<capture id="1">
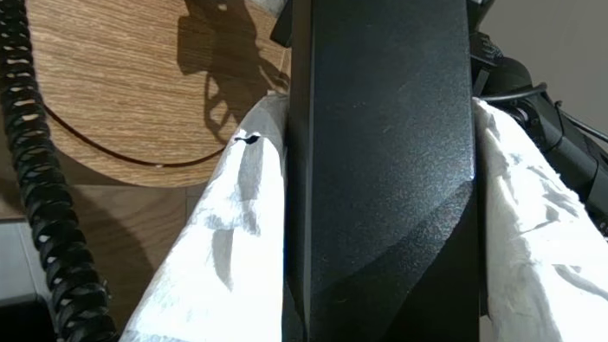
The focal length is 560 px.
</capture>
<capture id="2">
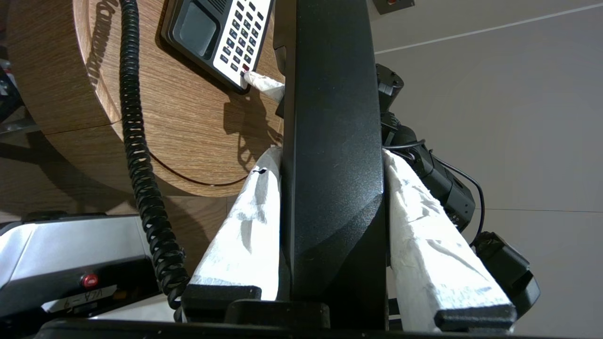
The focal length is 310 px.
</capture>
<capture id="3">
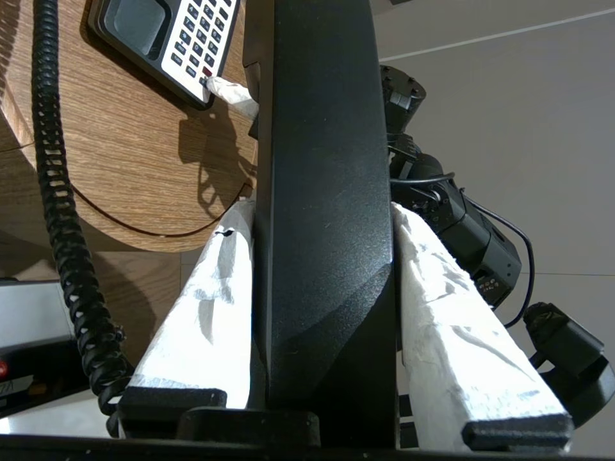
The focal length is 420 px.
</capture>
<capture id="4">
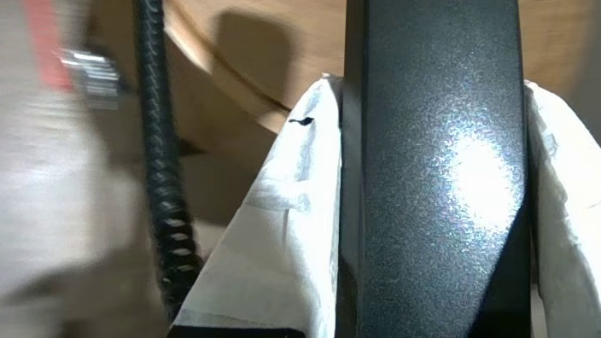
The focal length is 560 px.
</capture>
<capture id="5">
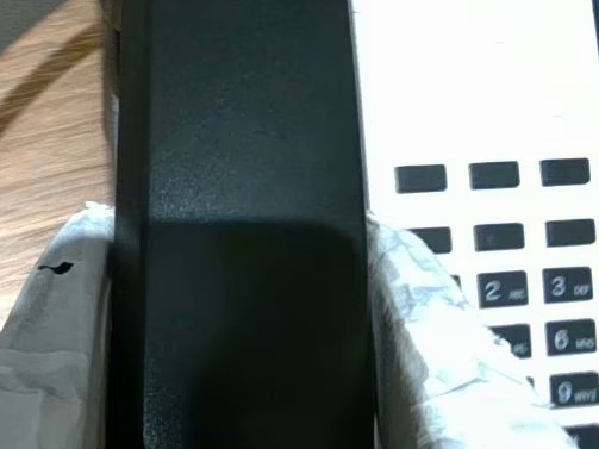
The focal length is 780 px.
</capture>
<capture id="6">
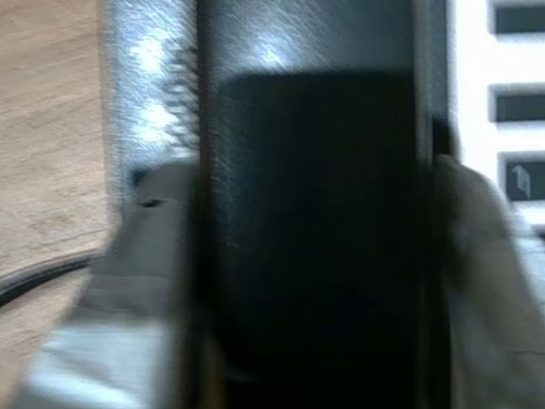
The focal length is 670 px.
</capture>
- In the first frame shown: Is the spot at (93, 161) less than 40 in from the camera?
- Yes
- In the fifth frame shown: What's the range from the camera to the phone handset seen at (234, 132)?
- It's roughly 4.2 in from the lens.
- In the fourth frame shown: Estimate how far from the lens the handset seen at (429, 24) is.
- It's roughly 3.9 in from the lens.
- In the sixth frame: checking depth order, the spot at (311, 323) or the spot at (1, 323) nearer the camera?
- I'd say the spot at (311, 323).
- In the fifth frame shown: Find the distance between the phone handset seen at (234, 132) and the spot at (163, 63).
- I'd say 0.6 in.
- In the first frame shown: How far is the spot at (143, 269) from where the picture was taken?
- I'd estimate 49.8 in.
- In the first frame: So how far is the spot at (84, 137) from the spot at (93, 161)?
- Around 0.7 in.
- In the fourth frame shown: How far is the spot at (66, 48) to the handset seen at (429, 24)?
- The distance is about 33.8 in.
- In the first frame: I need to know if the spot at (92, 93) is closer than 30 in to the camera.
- Yes
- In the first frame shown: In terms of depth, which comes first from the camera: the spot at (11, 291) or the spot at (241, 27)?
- the spot at (241, 27)
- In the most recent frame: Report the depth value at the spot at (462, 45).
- It's about 5.5 in away.
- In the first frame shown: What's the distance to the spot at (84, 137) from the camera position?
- Looks like 16.1 in.
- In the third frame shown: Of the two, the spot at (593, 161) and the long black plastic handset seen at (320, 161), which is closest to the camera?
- The long black plastic handset seen at (320, 161) is closest.
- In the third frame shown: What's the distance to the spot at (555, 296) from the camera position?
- Close to 34.9 in.
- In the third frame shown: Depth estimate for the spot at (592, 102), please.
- It's roughly 34.3 in from the lens.
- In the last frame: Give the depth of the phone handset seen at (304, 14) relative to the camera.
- The camera is 3.8 in from the phone handset seen at (304, 14).
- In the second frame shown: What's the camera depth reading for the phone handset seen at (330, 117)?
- The depth is 4.4 in.
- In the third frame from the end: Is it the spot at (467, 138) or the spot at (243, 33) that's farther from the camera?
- The spot at (243, 33), by depth.
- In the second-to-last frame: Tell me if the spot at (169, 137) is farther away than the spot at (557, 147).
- No
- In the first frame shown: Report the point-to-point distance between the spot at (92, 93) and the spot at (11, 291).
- Estimated: 16.5 in.
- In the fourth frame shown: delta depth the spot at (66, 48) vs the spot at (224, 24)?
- The spot at (66, 48) is farther by 20.8 in.
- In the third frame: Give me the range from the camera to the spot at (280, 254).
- Depth: 3.7 in.
